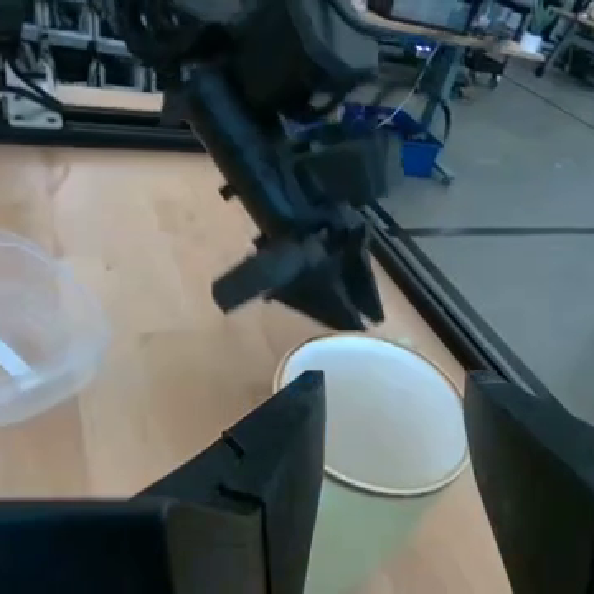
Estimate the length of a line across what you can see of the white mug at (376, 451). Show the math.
Physical span ≈ 10.2 cm
Edges: (359, 335), (392, 554)
Span in pixels = √((392 − 359)² + (554 − 335)²) = 221 px
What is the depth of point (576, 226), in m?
3.093
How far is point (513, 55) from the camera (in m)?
2.694
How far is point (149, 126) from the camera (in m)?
0.643
